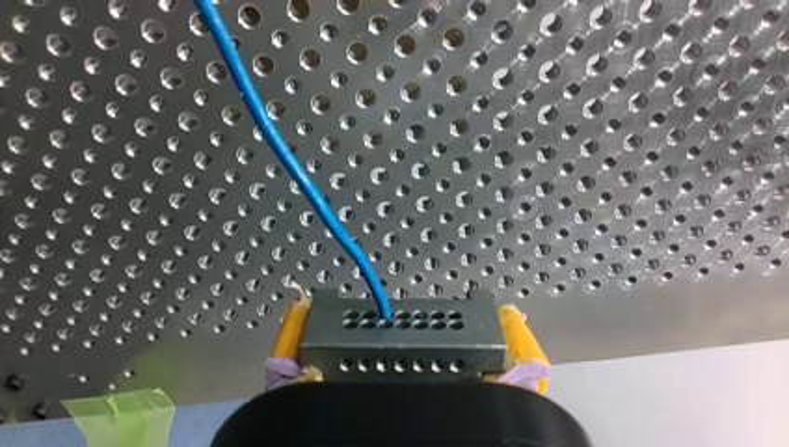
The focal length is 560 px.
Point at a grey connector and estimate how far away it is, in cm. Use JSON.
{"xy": [401, 328], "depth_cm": 11.0}
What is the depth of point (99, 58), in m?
0.23
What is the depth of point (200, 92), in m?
0.24
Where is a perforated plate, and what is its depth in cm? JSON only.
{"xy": [575, 168], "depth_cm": 27.2}
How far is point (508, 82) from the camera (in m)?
0.24
